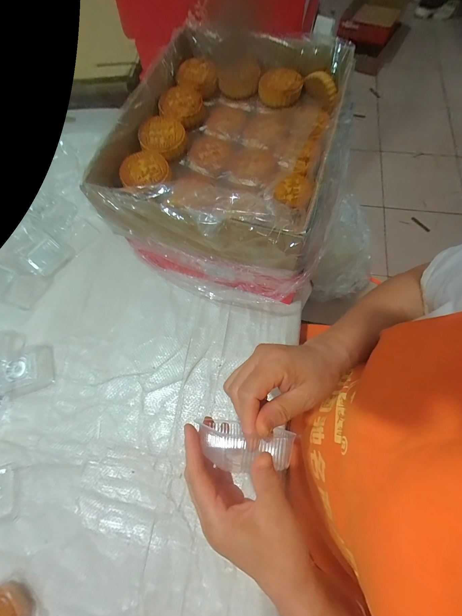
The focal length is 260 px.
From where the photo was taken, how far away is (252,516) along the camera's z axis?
0.678ft

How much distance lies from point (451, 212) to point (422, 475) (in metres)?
1.408

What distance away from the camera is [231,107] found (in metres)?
0.449

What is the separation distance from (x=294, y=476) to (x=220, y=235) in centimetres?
34.0

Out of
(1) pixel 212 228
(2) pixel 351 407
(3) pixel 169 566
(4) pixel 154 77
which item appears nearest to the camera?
(2) pixel 351 407

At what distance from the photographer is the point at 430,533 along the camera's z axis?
146mm

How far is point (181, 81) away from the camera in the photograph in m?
0.436

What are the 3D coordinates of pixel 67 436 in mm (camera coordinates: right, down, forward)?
(-259, 203, 405)

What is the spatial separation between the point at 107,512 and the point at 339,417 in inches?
14.08

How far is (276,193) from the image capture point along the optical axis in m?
0.378

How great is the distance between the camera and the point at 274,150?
407 millimetres

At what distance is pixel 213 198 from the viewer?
12.93 inches

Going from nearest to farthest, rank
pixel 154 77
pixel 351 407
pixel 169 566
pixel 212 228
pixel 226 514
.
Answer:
pixel 226 514 < pixel 351 407 < pixel 212 228 < pixel 169 566 < pixel 154 77

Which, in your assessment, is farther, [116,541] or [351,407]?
[116,541]

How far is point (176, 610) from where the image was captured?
0.328 meters

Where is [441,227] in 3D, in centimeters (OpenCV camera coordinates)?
(93.8, -35.5, 113.9)

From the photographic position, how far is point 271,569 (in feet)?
0.635

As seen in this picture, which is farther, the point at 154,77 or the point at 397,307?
the point at 154,77

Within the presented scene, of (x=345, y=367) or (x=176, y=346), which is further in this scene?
(x=176, y=346)

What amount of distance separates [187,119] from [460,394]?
0.485 meters

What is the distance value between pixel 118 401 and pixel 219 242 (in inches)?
12.10

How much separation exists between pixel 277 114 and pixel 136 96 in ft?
0.729

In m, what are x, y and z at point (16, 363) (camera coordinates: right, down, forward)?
(-0.373, 0.097, 0.444)
